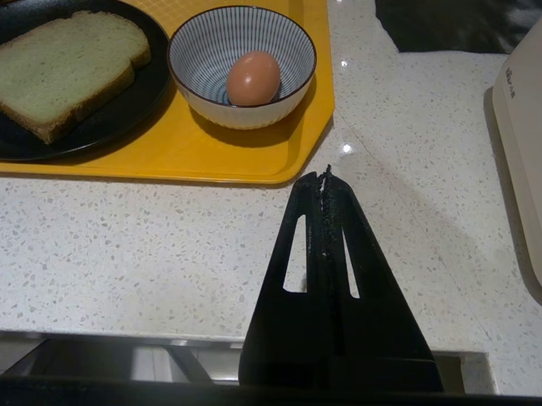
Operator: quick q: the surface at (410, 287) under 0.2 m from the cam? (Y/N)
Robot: N
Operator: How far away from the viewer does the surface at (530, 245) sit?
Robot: Its depth is about 0.254 m.
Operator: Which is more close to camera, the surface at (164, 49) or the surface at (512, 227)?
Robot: Looks like the surface at (512, 227).
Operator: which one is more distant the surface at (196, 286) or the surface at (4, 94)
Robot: The surface at (4, 94) lies farther out.
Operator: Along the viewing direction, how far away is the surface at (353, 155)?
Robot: I'd say 0.315 m.
